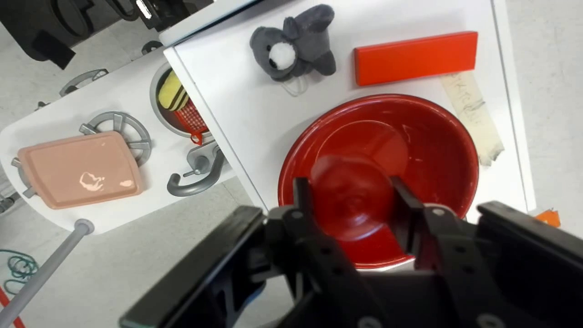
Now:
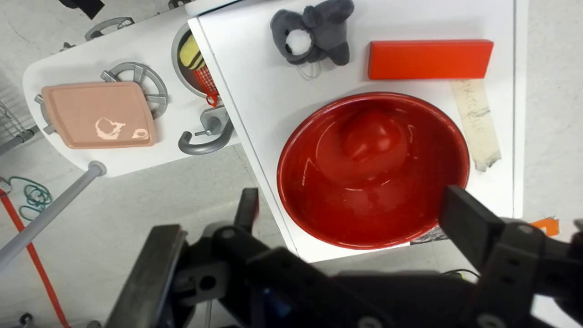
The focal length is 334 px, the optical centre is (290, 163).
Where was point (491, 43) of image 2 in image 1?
[475, 33]
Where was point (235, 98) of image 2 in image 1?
[223, 126]
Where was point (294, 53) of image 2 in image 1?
[279, 67]
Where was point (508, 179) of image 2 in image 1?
[515, 170]
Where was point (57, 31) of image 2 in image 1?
[31, 93]
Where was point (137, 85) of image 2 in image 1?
[118, 134]
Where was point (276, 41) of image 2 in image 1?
[258, 59]
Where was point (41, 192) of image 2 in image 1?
[26, 263]
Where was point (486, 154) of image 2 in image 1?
[488, 147]
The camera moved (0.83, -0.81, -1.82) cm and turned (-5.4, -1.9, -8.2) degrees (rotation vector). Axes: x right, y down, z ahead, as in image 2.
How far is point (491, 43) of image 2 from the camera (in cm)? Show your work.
Match in image 1: (475, 33)
Lens distortion: small
With the camera's turn undone = (475, 33) rotated by (5.4, 1.9, 8.2) degrees = (518, 23)
Shift in x = 518 − 491 = 27 px
Pixels from centre = 518 − 290 = 228 px
Depth = (focal length × move right − pixels from centre × move ahead) ÷ shift = (334 × 0.83 − 228 × (-1.82)) ÷ 27 = (277.22 − (-414.96)) ÷ 27 = 692.18 ÷ 27 = 25.6 cm
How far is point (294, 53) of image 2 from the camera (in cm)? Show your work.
Match in image 1: (279, 67)
Lens distortion: small
With the camera's turn undone = (279, 67) rotated by (5.4, 1.9, 8.2) degrees = (306, 32)
Shift in y = 32 − 53 = -21 px
Pixels from centre = 32 − 163 = -131 px
Depth = (focal length × move down − pixels from centre × move ahead) ÷ shift = (334 × (-0.81) − (-131) × (-1.82)) ÷ (-21) = (-270.54 − 238.42) ÷ (-21) = -508.96 ÷ (-21) = 24.2 cm
